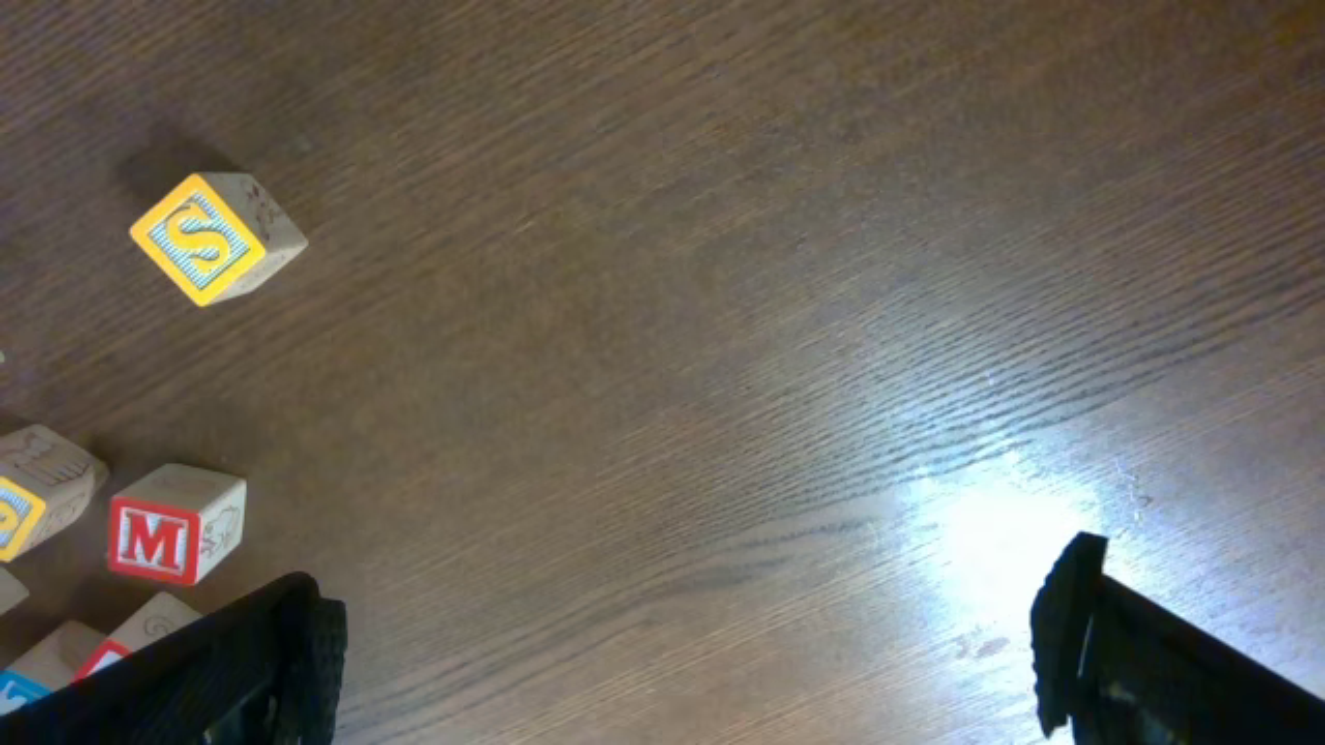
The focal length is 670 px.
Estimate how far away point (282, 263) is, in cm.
23.4
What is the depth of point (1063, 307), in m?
0.26
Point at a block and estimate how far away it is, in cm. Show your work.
Position in the image: (218, 234)
Edge pixels: (172, 279), (267, 193)
Apparent size = sqrt((267 - 172)^2 + (279 - 193)^2) = 128 px
Real size: about 4.1 cm
Distance from the camera = focal length * real size / apparent size = 670 * 4.1 / 128 = 21.5 cm
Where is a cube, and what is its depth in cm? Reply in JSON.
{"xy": [52, 474], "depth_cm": 23.7}
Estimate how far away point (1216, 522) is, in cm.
28.8
